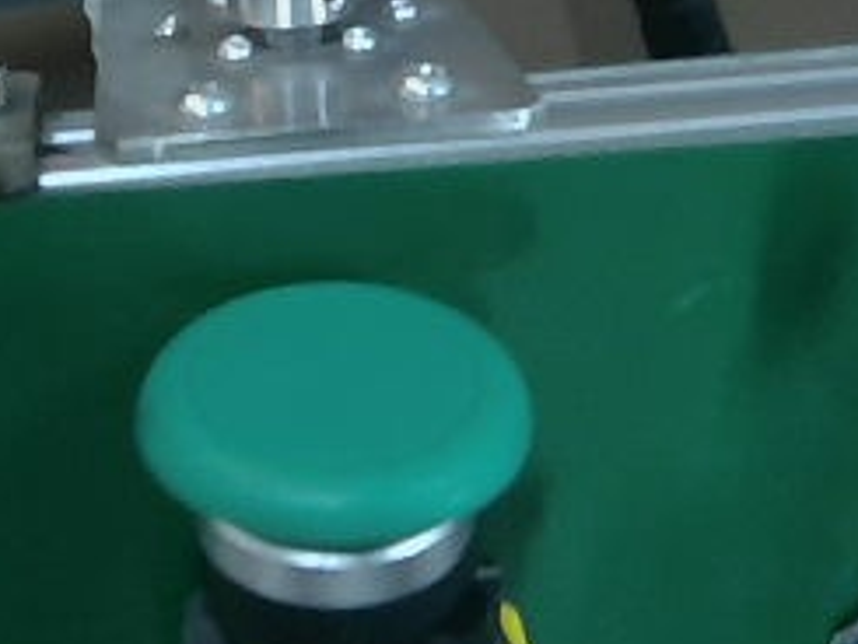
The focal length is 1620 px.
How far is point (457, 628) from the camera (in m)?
0.177
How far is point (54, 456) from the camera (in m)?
0.178
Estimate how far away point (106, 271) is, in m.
0.172
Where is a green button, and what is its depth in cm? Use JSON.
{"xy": [320, 414], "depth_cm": 16.3}
